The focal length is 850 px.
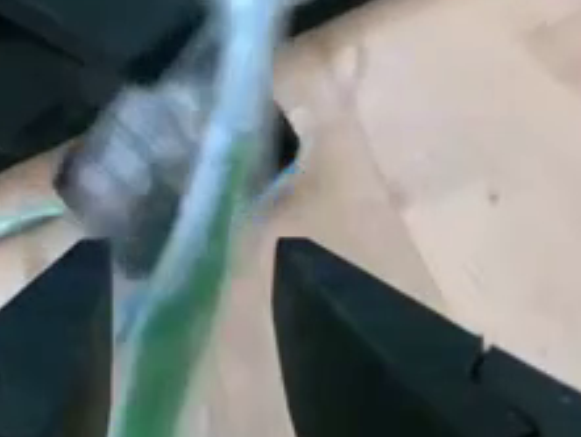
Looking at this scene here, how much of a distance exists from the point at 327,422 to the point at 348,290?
0.044 ft

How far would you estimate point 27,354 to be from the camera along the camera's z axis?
2.80 inches

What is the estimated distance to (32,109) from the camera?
0.156 metres

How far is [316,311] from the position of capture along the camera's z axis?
0.301 ft

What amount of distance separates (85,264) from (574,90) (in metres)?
0.363

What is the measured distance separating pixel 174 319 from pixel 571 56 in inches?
14.71

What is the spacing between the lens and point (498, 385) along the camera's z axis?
7.4 centimetres

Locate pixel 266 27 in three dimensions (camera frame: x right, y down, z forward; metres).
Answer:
(-0.003, -0.024, 0.107)

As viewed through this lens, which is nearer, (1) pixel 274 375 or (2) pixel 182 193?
(2) pixel 182 193

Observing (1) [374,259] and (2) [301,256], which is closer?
(2) [301,256]

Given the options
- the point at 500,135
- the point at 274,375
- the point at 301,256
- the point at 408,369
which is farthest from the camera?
the point at 500,135

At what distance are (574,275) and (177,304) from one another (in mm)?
258

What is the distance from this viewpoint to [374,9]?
554 millimetres

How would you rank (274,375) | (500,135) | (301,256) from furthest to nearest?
(500,135) > (274,375) > (301,256)

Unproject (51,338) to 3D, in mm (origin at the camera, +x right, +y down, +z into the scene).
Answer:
(-21, 11, 74)

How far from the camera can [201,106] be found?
105mm

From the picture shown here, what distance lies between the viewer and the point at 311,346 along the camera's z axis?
0.310ft

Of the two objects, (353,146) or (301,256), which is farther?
(353,146)

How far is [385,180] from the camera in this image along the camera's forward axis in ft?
1.371

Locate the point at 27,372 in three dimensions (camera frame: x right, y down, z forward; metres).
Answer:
(-0.021, 0.013, 0.068)

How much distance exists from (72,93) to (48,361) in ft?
0.304

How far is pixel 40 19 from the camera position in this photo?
0.369 feet
